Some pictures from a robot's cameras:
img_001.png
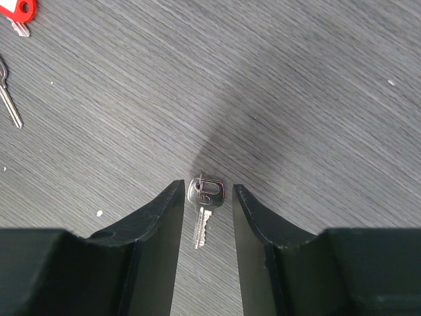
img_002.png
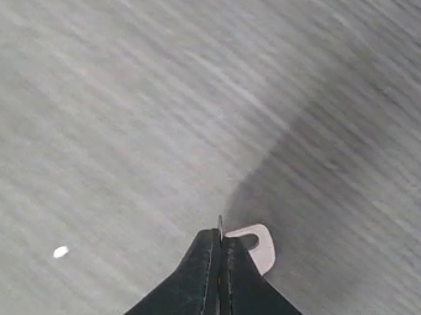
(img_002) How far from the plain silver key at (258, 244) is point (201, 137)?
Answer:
approx. 4.2 centimetres
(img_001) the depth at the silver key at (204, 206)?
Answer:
approx. 17.3 centimetres
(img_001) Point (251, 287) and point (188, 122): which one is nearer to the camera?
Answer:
point (251, 287)
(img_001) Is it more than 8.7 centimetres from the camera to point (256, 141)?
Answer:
yes
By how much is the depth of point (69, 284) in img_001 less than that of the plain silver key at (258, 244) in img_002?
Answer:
13.0 centimetres
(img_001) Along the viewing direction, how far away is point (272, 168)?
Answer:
approx. 16.2 centimetres
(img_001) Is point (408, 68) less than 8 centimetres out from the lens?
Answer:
no
